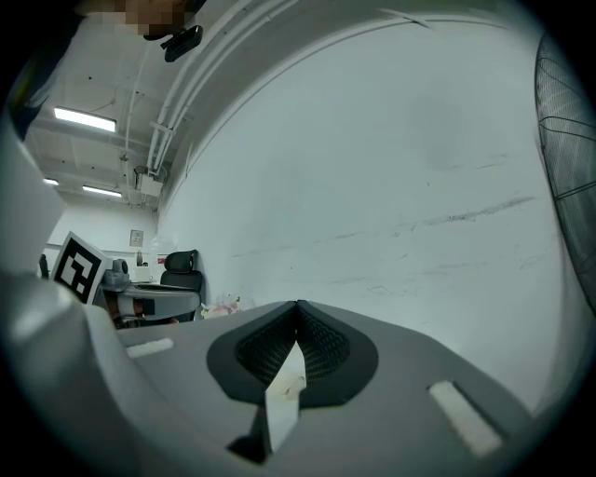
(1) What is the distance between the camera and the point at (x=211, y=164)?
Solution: 0.900 m
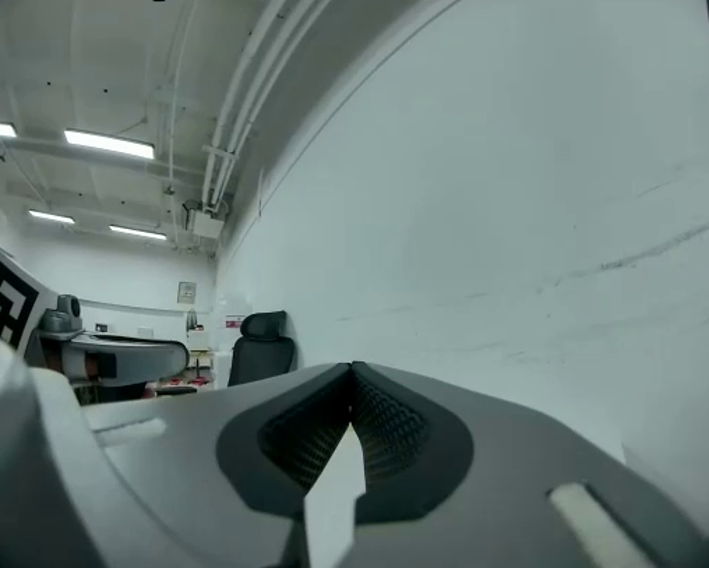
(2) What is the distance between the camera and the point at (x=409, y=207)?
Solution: 0.561 m
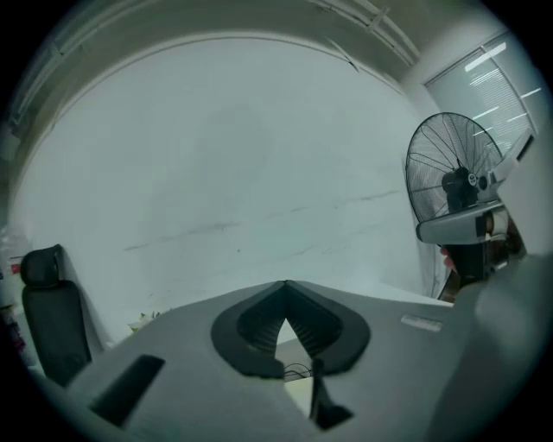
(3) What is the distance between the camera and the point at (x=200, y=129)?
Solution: 0.288 m
